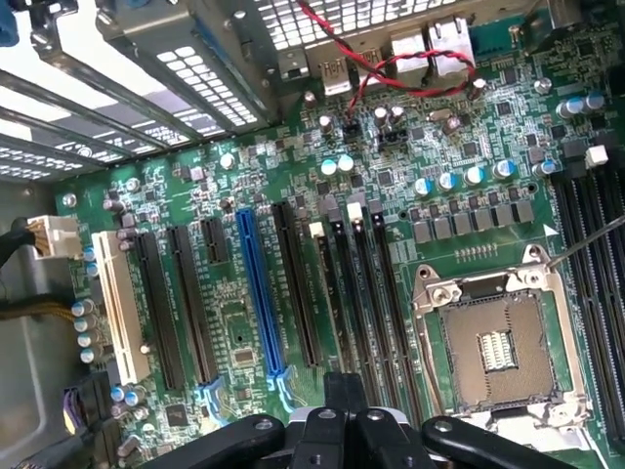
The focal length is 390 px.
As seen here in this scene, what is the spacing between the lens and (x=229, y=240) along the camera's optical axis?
218 millimetres

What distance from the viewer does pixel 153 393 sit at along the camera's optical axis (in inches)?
8.86

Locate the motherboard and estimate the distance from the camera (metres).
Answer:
[226, 322], 0.219 metres

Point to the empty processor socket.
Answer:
(499,343)

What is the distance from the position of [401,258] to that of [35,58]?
0.568 feet

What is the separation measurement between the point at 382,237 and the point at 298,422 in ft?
0.395

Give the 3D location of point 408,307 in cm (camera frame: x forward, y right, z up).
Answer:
(20.6, 5.2, -3.7)

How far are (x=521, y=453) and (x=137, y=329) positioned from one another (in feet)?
0.658

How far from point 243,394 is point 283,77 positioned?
0.563 ft

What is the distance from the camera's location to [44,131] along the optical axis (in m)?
0.161

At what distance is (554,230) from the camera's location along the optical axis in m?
0.196

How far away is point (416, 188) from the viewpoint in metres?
0.197

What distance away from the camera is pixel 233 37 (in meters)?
0.145

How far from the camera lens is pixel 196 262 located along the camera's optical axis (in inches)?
8.68

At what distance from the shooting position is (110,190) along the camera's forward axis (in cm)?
22.6

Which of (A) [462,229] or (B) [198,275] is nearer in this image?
(A) [462,229]

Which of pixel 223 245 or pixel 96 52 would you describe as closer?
pixel 96 52

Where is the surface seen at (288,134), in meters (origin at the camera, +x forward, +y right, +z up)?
(0.213, -0.013, 0.058)

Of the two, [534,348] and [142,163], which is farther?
[142,163]
